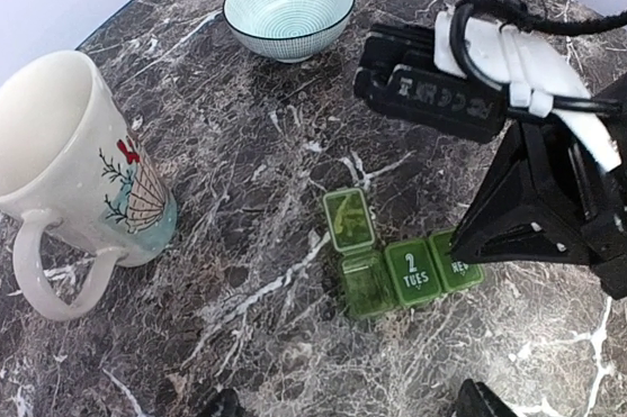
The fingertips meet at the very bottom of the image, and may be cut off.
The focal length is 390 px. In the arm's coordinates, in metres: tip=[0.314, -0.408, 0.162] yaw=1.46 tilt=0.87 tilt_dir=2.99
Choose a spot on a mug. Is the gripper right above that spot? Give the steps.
Mug: at (75, 177)
Spot straight below the gripper: (343, 389)
Error right in the image ≈ -0.124 m
Error up in the image ≈ 0.085 m
Image right, in the arm's axes = (cos(yaw), sin(yaw)) = (cos(1.46), sin(1.46)) = (0.111, 0.994)
Image up, in the arm's axes = (-sin(yaw), cos(yaw)) = (-0.994, 0.111)
Move = error right × image right + error up × image up = -0.124 × (0.111, 0.994) + 0.085 × (-0.994, 0.111) = (-0.098, -0.114) m
New position = tip + move = (0.314, -0.408) + (-0.098, -0.114) = (0.216, -0.522) m
Length of the move = √((-0.098)² + (-0.114)²) = 0.150 m
Lined up (within 0.02 m)? 0.150 ≥ 0.02, so no
